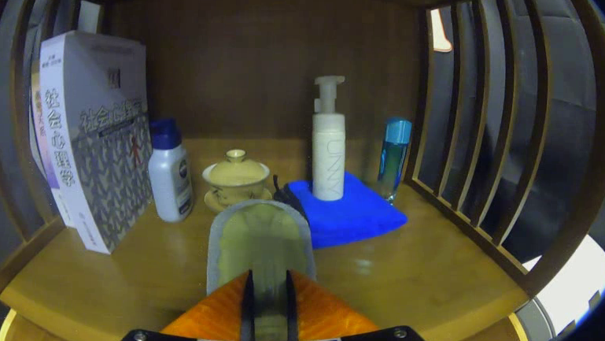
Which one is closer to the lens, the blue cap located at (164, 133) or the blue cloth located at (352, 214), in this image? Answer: The blue cap.
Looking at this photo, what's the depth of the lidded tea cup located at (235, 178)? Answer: 279 millimeters.
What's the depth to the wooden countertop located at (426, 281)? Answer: 213 millimeters.
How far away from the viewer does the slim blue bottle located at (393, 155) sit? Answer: 326 millimeters.
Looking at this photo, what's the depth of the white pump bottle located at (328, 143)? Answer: 314 millimeters.
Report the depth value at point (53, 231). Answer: 192 millimeters.
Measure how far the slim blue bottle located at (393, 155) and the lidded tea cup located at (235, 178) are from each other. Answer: 203 millimeters.
